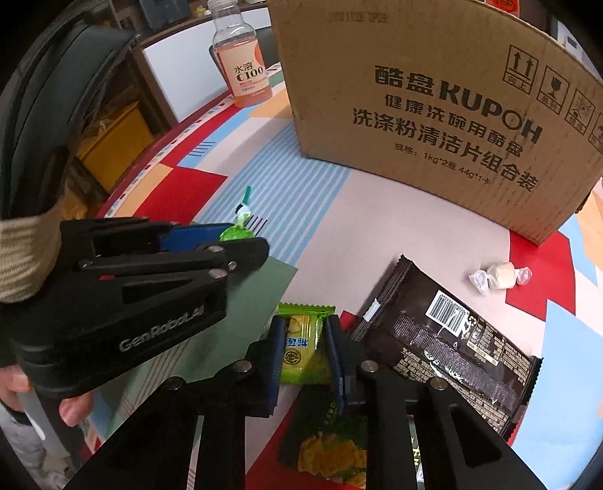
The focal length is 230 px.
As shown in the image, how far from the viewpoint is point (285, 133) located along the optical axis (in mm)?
229

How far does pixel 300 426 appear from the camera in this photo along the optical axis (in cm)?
10.0

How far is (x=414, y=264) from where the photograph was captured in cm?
12.3

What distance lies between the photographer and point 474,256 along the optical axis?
0.429 feet

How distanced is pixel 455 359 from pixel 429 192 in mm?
125

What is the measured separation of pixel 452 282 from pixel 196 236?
0.165 metres

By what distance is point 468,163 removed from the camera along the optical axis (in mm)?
114

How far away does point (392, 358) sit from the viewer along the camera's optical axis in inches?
4.04

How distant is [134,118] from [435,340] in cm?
114.1

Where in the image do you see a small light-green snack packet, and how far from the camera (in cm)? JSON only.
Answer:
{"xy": [303, 345], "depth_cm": 11.1}

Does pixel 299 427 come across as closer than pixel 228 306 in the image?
Yes

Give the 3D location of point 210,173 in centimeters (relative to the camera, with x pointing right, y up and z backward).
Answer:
(-9.8, 8.9, -21.5)

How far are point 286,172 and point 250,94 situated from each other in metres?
0.193

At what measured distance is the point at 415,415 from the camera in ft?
0.208

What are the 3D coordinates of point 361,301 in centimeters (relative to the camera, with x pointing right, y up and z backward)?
(3.3, -2.4, -13.2)

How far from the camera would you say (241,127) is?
0.254 metres

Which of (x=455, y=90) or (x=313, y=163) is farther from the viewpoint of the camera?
(x=313, y=163)

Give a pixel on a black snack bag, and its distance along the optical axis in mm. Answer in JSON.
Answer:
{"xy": [445, 339], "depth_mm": 99}

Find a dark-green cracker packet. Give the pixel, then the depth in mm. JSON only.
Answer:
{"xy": [328, 444], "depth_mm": 88}

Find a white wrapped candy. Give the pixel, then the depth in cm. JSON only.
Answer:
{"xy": [499, 274], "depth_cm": 11.2}

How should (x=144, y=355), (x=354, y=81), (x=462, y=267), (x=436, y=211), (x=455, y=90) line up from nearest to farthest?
(x=144, y=355), (x=455, y=90), (x=354, y=81), (x=462, y=267), (x=436, y=211)

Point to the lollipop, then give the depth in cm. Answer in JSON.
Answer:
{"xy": [234, 233], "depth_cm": 14.6}
